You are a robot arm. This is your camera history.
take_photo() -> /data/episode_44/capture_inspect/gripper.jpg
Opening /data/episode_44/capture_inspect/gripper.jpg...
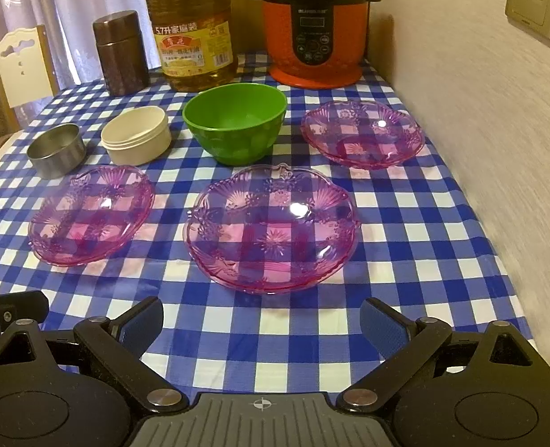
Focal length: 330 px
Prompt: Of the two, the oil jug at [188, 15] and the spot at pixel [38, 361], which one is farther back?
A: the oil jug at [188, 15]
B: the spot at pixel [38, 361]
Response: A

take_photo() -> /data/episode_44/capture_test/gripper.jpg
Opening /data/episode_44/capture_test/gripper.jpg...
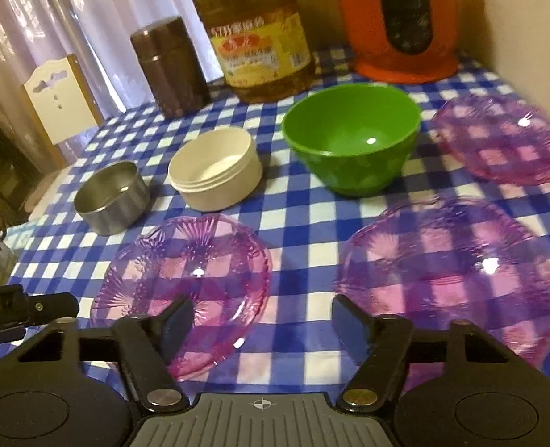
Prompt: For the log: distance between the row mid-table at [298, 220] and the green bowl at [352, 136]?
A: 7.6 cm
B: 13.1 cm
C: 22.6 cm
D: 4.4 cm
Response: B

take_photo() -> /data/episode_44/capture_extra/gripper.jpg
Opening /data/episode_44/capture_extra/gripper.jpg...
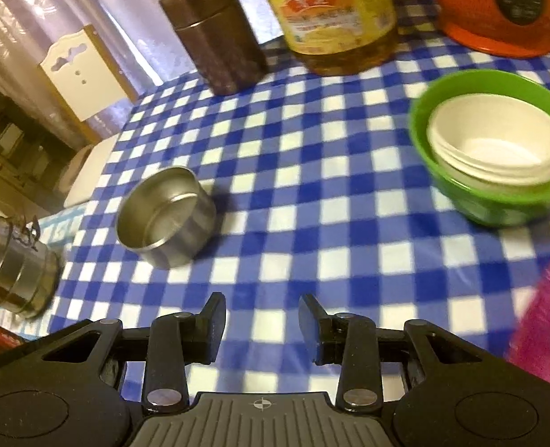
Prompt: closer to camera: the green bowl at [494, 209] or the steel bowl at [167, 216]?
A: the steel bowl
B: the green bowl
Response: B

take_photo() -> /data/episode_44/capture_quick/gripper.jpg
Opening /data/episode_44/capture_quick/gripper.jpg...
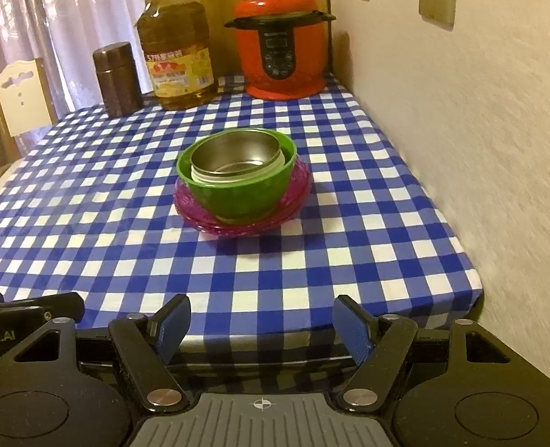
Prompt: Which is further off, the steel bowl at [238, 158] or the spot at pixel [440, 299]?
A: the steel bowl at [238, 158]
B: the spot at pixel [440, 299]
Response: A

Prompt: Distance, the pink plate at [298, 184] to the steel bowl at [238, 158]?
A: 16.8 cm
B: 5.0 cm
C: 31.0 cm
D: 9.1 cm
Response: D

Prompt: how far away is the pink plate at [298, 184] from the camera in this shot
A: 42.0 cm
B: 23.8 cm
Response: A

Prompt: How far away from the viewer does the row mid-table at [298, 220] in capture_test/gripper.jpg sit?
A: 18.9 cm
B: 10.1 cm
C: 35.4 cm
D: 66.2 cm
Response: C

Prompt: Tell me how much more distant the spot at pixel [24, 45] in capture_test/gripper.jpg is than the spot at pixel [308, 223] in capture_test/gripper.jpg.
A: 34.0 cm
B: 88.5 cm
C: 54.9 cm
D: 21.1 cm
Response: B

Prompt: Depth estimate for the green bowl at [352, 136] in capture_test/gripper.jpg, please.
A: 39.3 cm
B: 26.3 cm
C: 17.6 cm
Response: A

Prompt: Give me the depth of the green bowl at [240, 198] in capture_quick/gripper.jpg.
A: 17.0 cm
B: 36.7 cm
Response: B

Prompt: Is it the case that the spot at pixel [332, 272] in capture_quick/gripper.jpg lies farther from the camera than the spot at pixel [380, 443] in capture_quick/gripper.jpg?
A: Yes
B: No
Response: A

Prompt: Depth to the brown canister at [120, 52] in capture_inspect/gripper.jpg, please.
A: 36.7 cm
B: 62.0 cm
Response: B

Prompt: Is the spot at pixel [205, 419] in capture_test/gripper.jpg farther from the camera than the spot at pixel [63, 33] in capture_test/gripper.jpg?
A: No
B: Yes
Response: A

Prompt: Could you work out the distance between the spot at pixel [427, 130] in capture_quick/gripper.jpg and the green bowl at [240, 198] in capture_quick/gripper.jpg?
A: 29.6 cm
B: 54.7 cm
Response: A

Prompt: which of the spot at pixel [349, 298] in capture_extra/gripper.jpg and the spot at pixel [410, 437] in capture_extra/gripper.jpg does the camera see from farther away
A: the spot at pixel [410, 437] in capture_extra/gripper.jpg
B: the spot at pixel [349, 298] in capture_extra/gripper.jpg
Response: B

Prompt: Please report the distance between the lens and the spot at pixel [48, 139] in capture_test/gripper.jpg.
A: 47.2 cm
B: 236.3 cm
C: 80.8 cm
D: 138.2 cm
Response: D

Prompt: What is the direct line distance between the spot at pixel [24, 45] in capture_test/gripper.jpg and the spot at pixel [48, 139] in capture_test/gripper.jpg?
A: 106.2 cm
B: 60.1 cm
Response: B

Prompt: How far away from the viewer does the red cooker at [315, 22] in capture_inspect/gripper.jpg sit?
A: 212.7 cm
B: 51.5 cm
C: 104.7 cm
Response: B

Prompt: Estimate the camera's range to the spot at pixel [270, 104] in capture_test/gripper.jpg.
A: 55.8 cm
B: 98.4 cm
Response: A

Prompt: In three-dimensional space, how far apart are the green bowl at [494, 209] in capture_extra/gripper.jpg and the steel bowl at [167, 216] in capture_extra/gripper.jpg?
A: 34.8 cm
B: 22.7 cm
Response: A

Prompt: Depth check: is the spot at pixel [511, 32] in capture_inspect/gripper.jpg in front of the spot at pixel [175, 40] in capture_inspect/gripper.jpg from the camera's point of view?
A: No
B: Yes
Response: B

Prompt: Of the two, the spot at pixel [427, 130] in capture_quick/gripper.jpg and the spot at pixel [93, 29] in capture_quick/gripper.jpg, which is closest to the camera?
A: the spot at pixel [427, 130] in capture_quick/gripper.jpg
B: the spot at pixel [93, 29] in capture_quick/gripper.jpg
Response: A

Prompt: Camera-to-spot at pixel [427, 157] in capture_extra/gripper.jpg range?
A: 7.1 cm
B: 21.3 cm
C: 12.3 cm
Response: B

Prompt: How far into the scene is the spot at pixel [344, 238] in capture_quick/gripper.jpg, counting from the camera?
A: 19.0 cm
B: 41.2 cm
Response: B

